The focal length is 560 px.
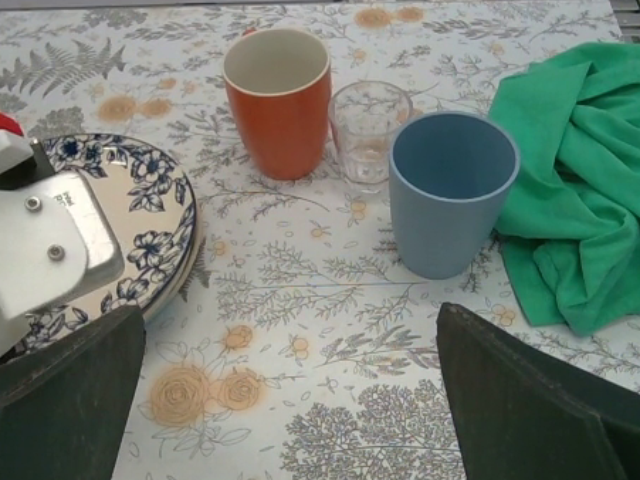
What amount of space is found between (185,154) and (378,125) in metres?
0.175

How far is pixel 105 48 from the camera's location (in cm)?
61.0

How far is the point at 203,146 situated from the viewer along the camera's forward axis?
509 millimetres

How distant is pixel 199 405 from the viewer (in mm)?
365

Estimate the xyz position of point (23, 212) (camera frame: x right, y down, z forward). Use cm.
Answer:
(-10.5, -1.0, 19.2)

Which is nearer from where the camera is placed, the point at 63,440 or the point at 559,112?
the point at 63,440

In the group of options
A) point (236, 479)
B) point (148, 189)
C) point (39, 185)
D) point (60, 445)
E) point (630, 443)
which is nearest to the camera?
point (630, 443)

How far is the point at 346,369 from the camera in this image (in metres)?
0.375

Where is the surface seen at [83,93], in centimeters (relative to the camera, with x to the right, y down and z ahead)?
(-24.6, -15.2, 56.6)

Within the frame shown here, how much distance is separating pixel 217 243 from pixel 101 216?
0.241 meters

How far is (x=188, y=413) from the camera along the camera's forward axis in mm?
362

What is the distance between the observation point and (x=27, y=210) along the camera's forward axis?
0.192m

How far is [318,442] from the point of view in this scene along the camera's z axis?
1.141 feet

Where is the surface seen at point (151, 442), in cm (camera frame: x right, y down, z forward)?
(-10.9, 13.0, 35.2)

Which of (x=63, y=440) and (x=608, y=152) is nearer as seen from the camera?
(x=63, y=440)

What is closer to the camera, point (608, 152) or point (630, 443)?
point (630, 443)

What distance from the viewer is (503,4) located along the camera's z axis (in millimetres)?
616

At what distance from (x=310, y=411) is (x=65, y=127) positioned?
374 millimetres

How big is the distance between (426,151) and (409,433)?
0.185 meters

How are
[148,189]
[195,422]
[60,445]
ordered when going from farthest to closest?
1. [148,189]
2. [195,422]
3. [60,445]

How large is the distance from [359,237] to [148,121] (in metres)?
0.247

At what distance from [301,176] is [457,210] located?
0.180 metres

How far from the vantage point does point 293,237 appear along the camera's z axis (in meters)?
0.443
